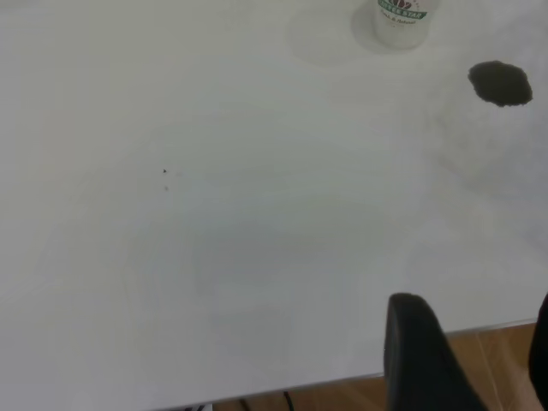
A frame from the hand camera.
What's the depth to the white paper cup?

around 0.570 meters

